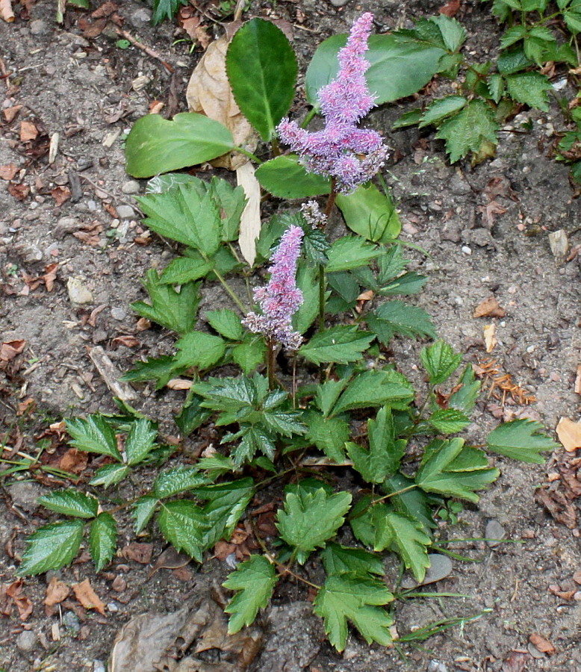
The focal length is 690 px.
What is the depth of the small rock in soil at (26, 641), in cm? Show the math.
Opposite edges: (26, 630), (26, 652)
Physical size ≈ 6.6 cm
Size in the image = 652 − 630 = 22 px
Depth = focal length × physical size ÷ size in the image = 690 × 6.6 ÷ 22 = 207.0 cm
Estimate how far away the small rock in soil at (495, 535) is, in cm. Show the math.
Opposite edges: (493, 519), (493, 547)
Physical size ≈ 8.8 cm
Size in the image = 547 − 519 = 28 px
Depth = focal length × physical size ÷ size in the image = 690 × 8.8 ÷ 28 = 216.9 cm
